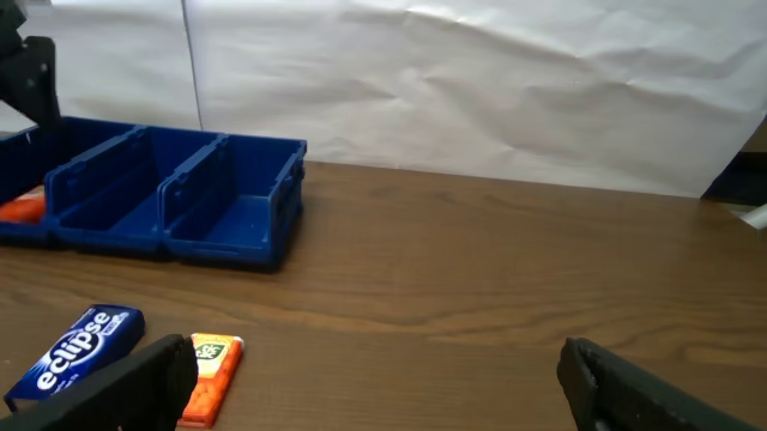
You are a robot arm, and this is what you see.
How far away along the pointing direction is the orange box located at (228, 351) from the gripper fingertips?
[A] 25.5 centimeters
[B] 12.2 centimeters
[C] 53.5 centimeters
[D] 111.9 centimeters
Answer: [B] 12.2 centimeters
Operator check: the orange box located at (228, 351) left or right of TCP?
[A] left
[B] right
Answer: [A] left
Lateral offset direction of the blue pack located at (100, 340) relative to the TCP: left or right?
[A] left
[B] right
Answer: [A] left
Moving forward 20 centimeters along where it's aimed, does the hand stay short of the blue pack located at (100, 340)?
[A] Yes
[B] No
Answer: [B] No
